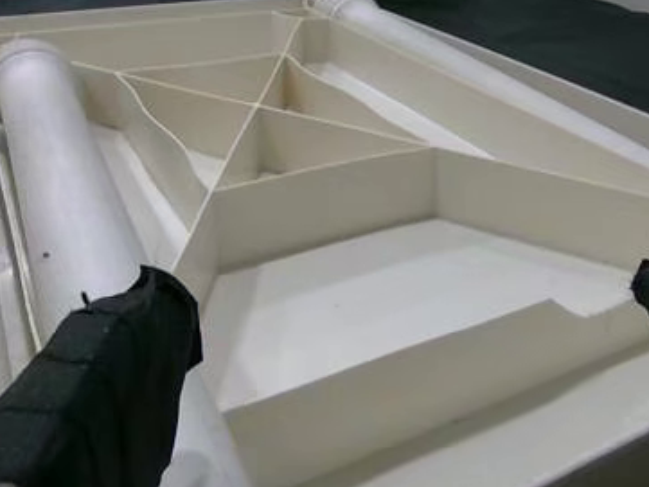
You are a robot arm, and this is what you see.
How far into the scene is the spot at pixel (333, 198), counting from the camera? I'd say 11.0 in.
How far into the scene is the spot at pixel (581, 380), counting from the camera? I'd say 7.8 in.
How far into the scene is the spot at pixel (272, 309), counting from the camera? I'd say 9.8 in.
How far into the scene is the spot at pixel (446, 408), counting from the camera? I'd say 7.2 in.
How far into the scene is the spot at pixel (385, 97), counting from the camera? I'd say 18.1 in.
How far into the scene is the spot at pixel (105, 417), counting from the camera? I'd say 3.0 in.
